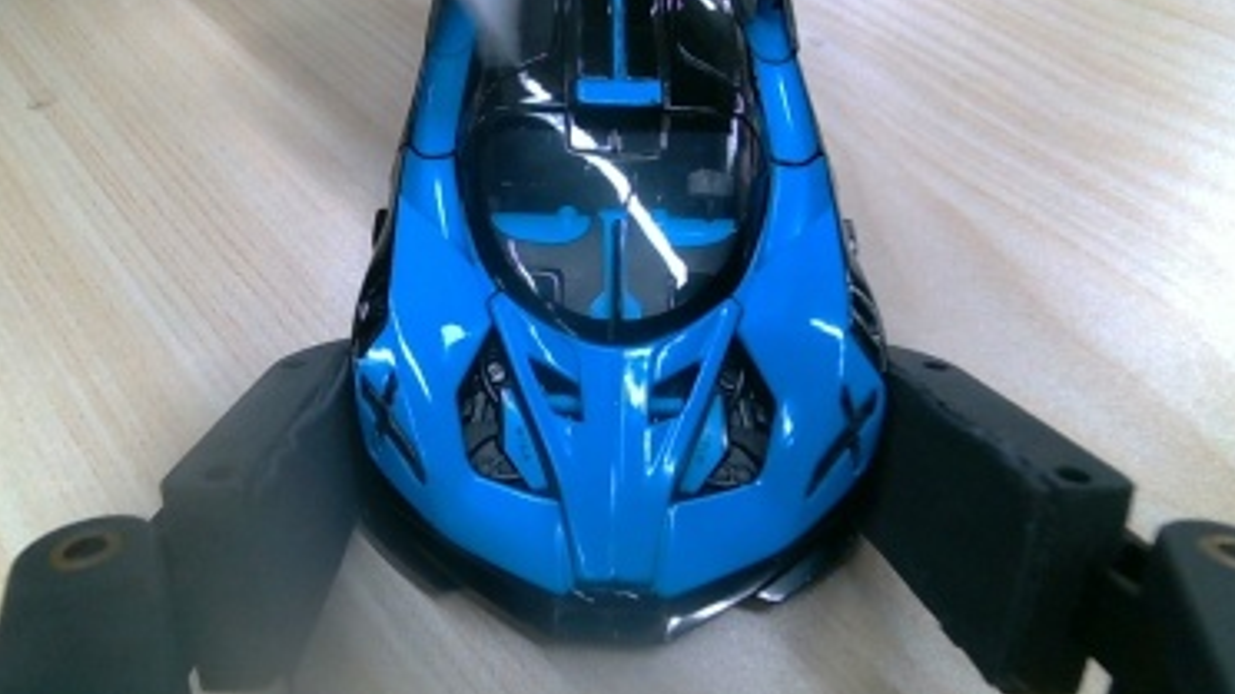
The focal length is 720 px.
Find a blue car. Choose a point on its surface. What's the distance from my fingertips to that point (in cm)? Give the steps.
Where the fingertips would meet: at (597, 386), depth ≈ 11.2 cm
Blue car: at (615, 337), depth ≈ 7.8 cm
Ahead = object depth - fingertip depth = 7.8 - 11.2 = -3.4 cm
Right of the fingertips ≈ -0.1 cm
Down from the fingertips ≈ -0.7 cm
Distance = sqrt(ahead^2 + right^2 + down^2) = sqrt((-3.4)^2 + (-0.1)^2 + (-0.7)^2) = 3.5 cm
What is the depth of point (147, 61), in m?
0.153
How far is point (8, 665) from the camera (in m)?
0.047
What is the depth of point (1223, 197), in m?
0.130
